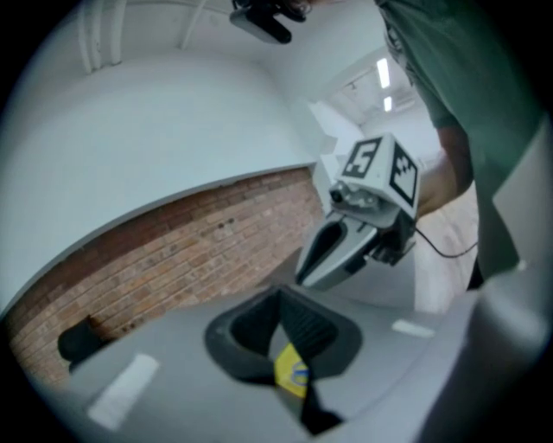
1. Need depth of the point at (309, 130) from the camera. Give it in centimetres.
Close to 117.6 centimetres.
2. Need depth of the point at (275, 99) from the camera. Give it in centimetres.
Close to 110.9 centimetres.
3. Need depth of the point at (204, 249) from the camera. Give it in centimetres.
Close to 65.6 centimetres.
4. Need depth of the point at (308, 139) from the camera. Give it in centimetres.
Close to 122.8 centimetres.
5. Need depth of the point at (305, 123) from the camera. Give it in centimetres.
Close to 116.9 centimetres.
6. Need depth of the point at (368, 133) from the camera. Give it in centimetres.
Close to 401.8 centimetres.
